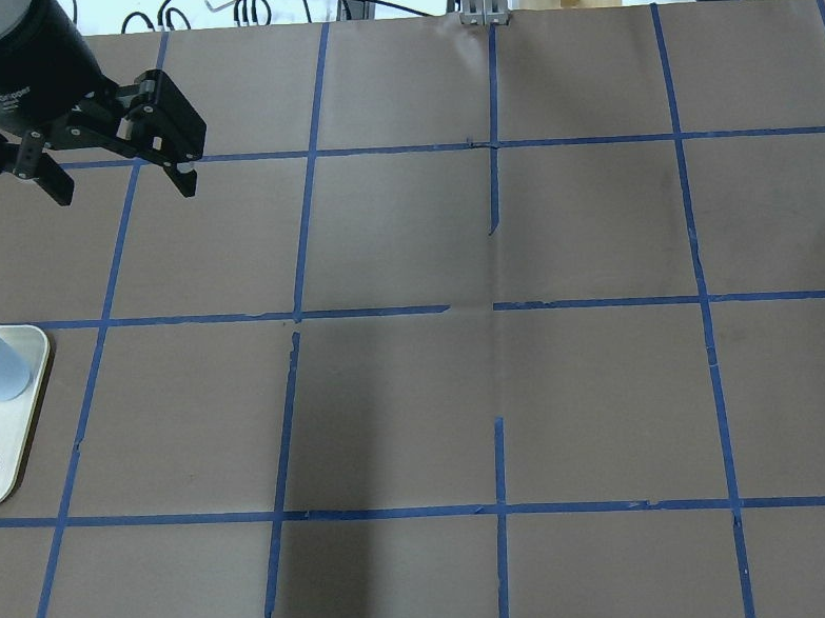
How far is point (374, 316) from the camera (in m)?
0.888
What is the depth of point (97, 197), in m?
0.987
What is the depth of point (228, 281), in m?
0.916
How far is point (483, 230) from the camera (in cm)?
93.1
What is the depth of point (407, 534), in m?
0.776
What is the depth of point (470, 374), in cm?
85.3
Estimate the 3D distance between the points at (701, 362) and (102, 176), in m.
0.815
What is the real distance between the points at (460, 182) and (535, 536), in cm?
45.5
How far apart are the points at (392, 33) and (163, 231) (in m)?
0.435
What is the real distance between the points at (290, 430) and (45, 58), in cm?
51.6
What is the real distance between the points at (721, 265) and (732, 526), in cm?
30.9
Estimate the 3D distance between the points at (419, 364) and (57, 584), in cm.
44.6
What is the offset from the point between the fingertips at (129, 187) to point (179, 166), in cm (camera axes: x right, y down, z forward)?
5.0, -0.9, -3.2
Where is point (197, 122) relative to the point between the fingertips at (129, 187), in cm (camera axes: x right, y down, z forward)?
7.0, -3.4, -5.1
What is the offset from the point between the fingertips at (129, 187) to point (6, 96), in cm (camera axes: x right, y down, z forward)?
0.3, -2.4, -14.3
